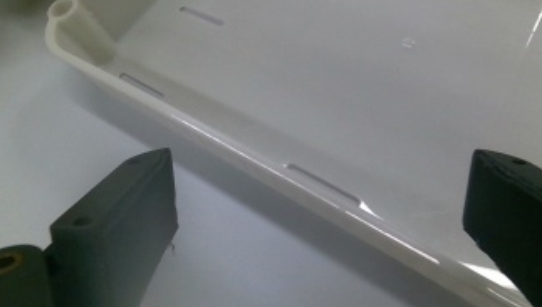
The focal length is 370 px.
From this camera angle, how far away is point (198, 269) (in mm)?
158

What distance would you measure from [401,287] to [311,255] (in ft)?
0.122

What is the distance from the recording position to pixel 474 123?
161 millimetres

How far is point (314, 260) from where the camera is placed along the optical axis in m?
0.151

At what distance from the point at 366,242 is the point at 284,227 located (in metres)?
0.035

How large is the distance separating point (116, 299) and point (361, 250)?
4.07 inches

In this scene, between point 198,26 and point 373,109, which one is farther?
point 198,26

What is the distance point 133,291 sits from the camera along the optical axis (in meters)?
0.077

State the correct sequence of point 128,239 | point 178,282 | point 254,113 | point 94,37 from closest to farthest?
point 128,239, point 178,282, point 254,113, point 94,37

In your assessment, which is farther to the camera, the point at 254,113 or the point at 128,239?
the point at 254,113

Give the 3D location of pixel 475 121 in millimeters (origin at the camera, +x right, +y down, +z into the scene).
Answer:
(93, -14, 161)

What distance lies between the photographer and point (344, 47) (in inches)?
7.52

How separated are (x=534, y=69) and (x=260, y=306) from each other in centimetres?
16.5

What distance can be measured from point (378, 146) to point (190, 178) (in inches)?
3.52

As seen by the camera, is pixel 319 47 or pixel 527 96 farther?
pixel 319 47

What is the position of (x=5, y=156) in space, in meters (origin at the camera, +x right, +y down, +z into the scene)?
(-0.144, 0.002, 0.203)

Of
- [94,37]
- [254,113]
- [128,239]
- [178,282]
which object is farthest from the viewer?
[94,37]

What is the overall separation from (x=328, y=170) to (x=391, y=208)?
0.032m

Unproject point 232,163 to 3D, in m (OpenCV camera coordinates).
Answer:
(-0.018, 0.005, 0.174)

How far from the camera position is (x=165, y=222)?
0.092 metres

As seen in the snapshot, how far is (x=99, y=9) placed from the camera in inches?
8.16

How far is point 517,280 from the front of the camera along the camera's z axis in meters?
0.079

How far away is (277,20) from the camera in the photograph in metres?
0.207
